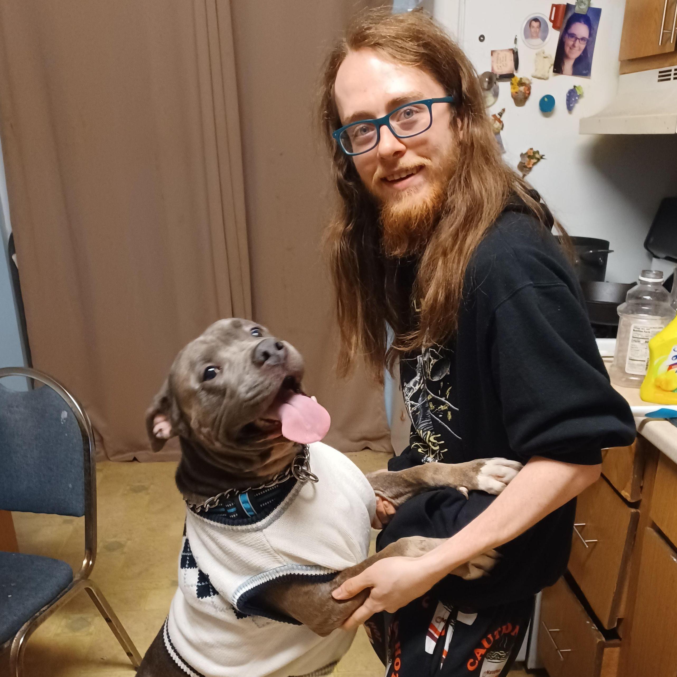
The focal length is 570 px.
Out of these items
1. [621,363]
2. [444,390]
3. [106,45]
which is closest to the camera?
[444,390]

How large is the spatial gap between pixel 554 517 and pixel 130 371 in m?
2.67

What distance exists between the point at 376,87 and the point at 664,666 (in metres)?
1.46

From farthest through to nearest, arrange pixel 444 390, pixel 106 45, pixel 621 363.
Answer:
pixel 106 45 → pixel 621 363 → pixel 444 390

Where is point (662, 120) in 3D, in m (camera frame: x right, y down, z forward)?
(0.99, -0.67, 1.73)

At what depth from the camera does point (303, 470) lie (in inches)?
44.9

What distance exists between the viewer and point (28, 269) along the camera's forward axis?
9.87ft

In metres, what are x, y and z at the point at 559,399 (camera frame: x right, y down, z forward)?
(0.33, 0.09, 0.85)

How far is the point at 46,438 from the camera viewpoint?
5.88 feet

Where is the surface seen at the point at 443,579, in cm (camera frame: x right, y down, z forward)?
(20, 47, 110)

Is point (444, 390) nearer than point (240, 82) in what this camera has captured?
Yes

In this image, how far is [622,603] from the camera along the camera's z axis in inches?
59.7

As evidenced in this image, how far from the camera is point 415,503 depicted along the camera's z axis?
1.18 meters

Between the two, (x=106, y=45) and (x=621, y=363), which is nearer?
(x=621, y=363)

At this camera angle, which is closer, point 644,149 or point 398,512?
point 398,512

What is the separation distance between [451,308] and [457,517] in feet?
1.37

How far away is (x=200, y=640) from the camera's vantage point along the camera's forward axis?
1.19 metres

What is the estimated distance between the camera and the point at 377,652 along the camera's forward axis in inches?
54.9

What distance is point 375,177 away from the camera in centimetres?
116

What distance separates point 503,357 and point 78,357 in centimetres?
287

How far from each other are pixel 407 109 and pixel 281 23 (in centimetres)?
197

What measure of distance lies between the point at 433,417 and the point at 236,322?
51 cm

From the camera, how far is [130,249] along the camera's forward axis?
3020 mm
